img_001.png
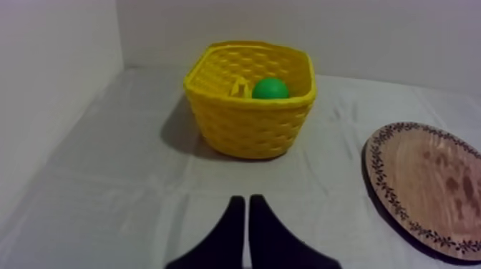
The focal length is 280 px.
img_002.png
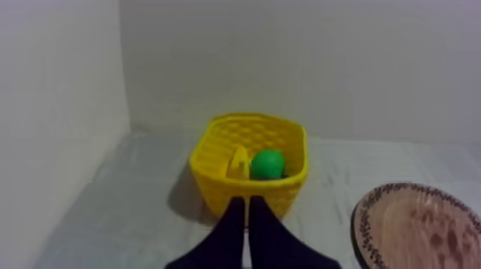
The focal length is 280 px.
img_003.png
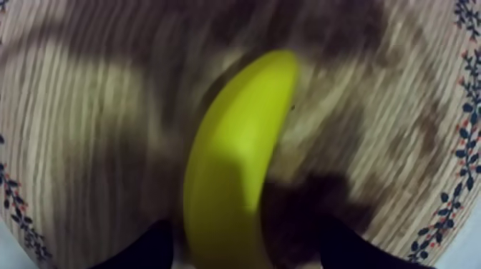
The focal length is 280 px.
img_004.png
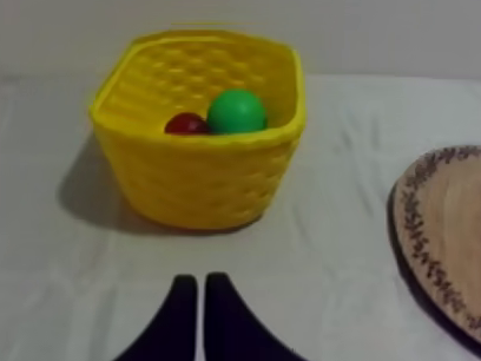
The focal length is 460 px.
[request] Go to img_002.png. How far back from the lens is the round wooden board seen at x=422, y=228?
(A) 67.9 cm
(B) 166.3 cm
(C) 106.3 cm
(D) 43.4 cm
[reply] D
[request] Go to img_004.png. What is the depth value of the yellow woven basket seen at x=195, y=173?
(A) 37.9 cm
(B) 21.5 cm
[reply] A
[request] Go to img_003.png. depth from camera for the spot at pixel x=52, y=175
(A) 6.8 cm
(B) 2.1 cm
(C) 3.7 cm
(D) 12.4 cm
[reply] D
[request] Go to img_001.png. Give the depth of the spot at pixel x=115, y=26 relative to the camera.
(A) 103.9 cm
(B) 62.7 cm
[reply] B
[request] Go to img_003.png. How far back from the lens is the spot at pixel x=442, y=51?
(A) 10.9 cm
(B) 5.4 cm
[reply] A
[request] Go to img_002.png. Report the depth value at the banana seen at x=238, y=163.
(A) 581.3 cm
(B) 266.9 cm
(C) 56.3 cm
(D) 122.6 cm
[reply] C
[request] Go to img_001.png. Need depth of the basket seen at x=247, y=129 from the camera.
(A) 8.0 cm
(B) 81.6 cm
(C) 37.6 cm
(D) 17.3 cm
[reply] C
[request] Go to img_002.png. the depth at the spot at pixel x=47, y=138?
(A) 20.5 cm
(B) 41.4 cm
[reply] B
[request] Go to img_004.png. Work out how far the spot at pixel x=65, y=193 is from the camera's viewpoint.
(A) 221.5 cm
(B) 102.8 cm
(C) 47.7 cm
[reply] C
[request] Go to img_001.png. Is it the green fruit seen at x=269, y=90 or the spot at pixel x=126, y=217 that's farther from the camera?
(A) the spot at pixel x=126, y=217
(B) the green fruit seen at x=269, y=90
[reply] B
